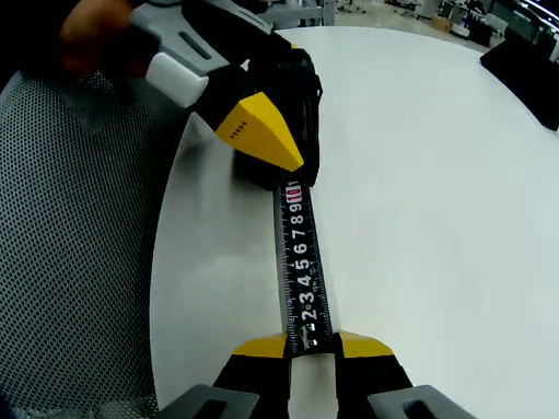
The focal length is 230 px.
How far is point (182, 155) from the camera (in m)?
0.195
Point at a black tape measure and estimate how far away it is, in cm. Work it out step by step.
Location: (301, 274)
Endpoints: (280, 271), (321, 265)
Span in pixels = √((321 - 280)² + (271 - 265)²) = 41 px
True span ≈ 2.4 cm
Depth = focal length × true span / span in pixels = 230 × 2.4 / 41 = 13.5 cm
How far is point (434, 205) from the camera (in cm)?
16.3
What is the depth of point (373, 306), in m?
0.133
